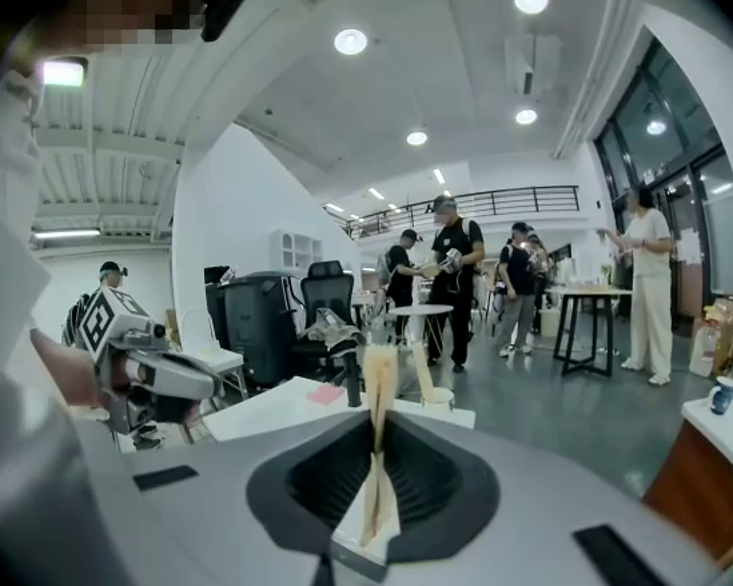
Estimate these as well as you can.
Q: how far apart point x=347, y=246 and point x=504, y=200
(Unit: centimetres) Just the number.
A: 472
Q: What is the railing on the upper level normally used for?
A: It keeps people from falling off the edge.
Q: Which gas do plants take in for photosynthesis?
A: Carbon dioxide
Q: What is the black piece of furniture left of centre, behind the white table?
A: An office chair
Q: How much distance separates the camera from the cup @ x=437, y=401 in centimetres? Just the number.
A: 40
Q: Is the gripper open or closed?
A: The gripper looks closed on a light-coloured, thin object.
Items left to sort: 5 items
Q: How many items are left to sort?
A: There are 5 items left to sort.
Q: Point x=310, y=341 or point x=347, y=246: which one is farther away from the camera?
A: point x=347, y=246
